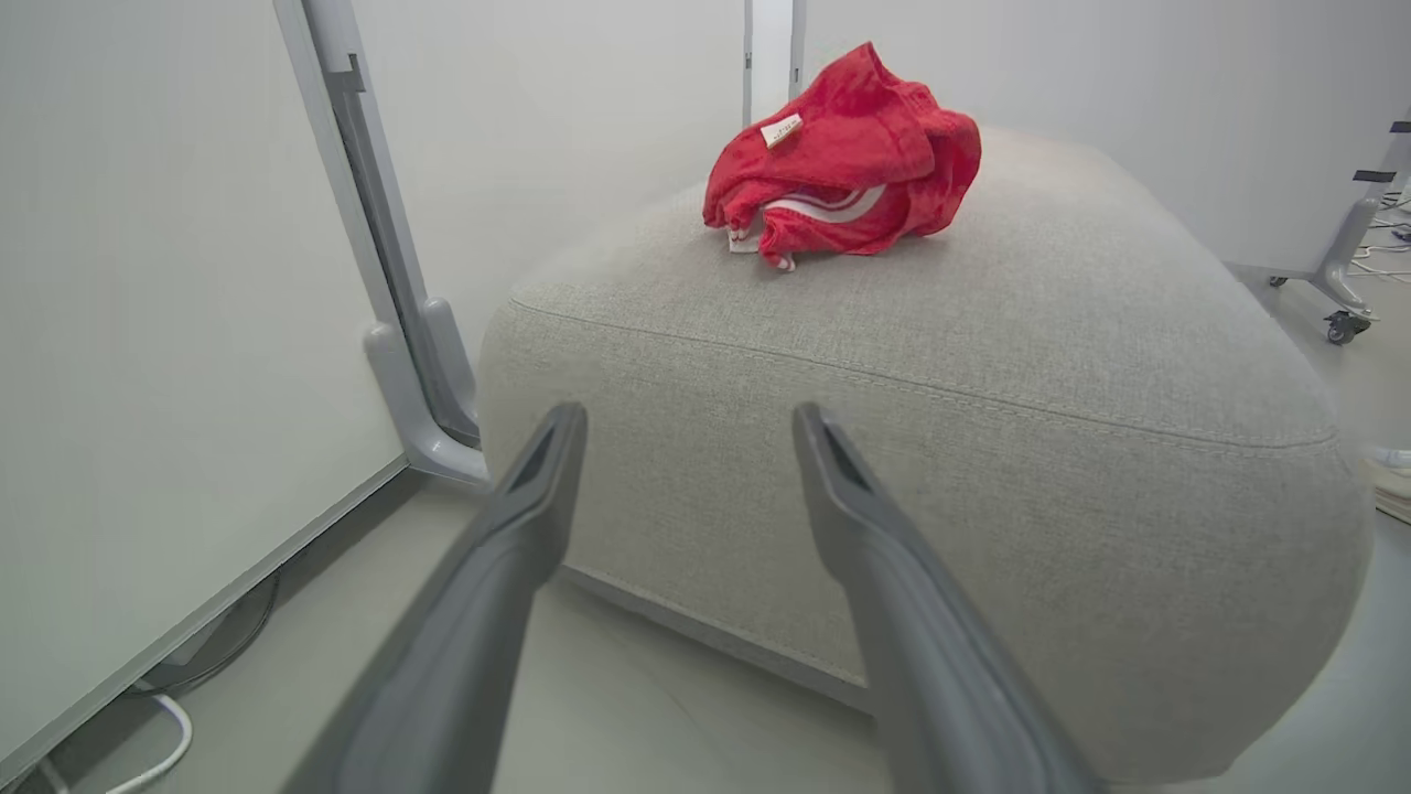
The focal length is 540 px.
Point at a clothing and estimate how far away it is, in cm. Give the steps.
Position in the image: (860, 156)
Opposite edges: (753, 248), (938, 105)
Apparent span = √((938 − 753)² + (248 − 105)²) = 234 px
True span ≈ 14.2 cm
Depth = focal length × true span ÷ apparent span = 540 × 14.2 ÷ 234 = 32.8 cm
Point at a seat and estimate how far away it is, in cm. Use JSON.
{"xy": [992, 364], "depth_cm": 27.3}
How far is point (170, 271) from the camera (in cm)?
40.6
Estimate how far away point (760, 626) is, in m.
0.374
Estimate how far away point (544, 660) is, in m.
0.510
